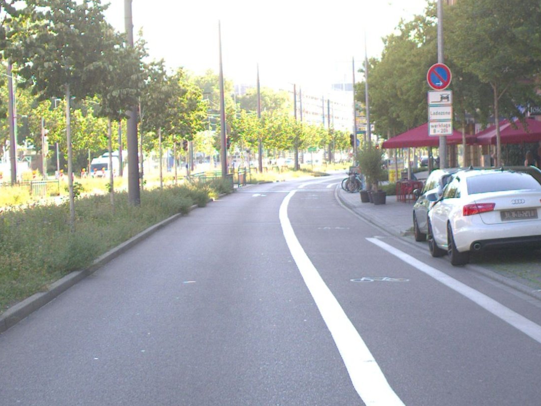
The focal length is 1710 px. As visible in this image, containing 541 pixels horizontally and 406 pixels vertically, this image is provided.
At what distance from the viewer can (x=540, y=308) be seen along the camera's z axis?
17003 millimetres

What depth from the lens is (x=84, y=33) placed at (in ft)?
110

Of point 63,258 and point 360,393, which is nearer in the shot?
point 360,393

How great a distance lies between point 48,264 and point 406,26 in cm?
5234

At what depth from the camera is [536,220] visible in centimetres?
2507

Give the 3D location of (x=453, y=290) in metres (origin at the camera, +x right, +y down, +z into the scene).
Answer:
(2.06, 0.98, 19.26)

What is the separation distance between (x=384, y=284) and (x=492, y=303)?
273 cm

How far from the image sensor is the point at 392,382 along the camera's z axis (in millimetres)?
11585

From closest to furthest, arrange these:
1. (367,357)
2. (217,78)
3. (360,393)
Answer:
(360,393)
(367,357)
(217,78)

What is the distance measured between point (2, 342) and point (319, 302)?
4867 mm

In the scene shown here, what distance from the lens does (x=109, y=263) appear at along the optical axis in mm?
23800

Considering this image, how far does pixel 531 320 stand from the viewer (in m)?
15.9

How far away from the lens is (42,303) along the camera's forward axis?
1726cm

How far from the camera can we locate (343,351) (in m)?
13.4

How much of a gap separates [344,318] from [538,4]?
62.6ft

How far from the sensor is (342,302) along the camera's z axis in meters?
17.9

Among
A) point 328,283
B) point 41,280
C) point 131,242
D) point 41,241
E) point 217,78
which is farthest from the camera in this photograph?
point 217,78

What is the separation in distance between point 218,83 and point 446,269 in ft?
170

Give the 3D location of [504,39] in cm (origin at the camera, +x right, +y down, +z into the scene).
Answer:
(478, -331, 3486)

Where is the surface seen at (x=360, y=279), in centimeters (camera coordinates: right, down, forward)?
(110, 94, 2095)

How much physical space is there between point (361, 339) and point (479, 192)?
11498mm

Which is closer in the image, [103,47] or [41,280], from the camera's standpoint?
[41,280]

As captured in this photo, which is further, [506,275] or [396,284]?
[506,275]
